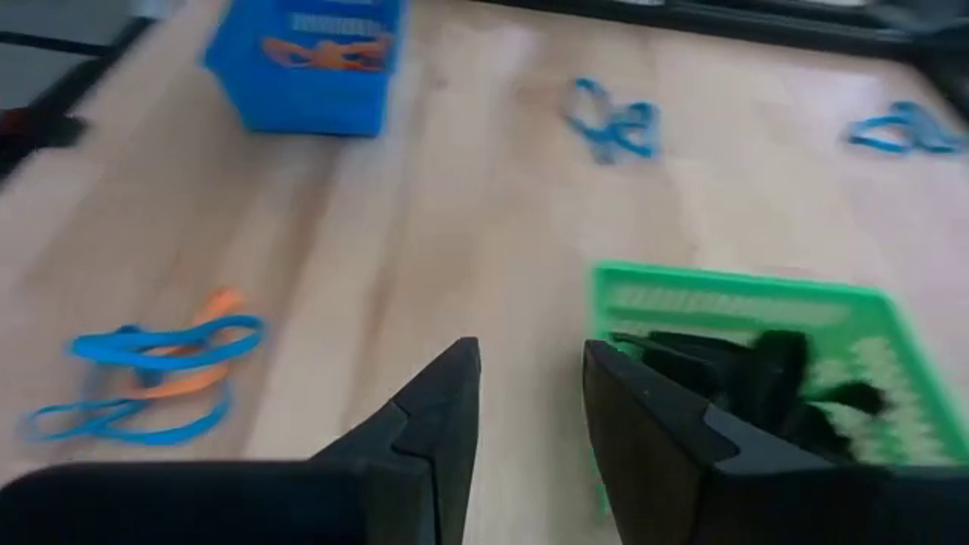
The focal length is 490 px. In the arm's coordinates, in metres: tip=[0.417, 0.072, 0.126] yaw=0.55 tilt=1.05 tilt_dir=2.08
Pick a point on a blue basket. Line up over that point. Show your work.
Blue basket: pixel (324, 100)
Where the gripper would land: (489, 512)
Offset right in the image ≈ -0.110 m
Offset up in the image ≈ 0.228 m
Image right, in the arm's axes = (cos(yaw), sin(yaw)) = (cos(0.55), sin(0.55)) = (0.853, 0.523)
Image up, in the arm's axes = (-sin(yaw), cos(yaw)) = (-0.523, 0.853)
Move = offset right × image right + offset up × image up = -0.110 × (0.853, 0.523) + 0.228 × (-0.523, 0.853) = (-0.213, 0.137) m
Goal = tip + move = (0.417, 0.072) + (-0.213, 0.137) = (0.204, 0.209) m
Length of the move = √((-0.213)² + 0.137²) = 0.253 m
Lined up to begin with (within 0.02 m)? 0.253 ≥ 0.02, so no
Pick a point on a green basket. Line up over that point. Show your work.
Green basket: pixel (651, 297)
Where the gripper would land: (489, 512)
Offset right in the image ≈ 0.075 m
Offset up in the image ≈ 0.089 m
Image right, in the arm's axes = (cos(yaw), sin(yaw)) = (cos(0.55), sin(0.55)) = (0.853, 0.523)
Image up, in the arm's axes = (-sin(yaw), cos(yaw)) = (-0.523, 0.853)
Move = offset right × image right + offset up × image up = 0.075 × (0.853, 0.523) + 0.089 × (-0.523, 0.853) = (0.017, 0.115) m
Goal = tip + move = (0.417, 0.072) + (0.017, 0.115) = (0.434, 0.187) m
Length of the move = √(0.017² + 0.115²) = 0.116 m
Lined up to begin with (within 0.02 m)? 0.116 ≥ 0.02, so no
